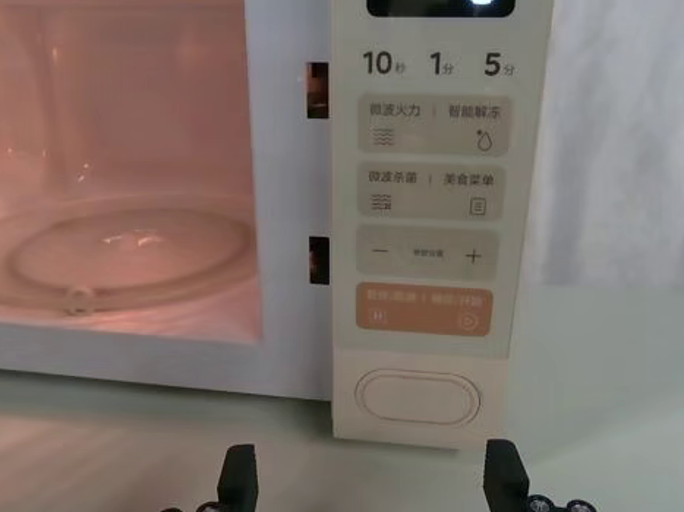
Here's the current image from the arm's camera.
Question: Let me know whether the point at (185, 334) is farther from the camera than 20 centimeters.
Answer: yes

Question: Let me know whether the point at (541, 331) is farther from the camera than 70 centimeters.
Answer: no

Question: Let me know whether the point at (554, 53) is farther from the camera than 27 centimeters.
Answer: yes

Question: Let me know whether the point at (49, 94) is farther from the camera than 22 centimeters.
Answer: yes

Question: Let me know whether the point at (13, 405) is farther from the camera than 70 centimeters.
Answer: no

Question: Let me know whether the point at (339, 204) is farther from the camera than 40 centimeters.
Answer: no

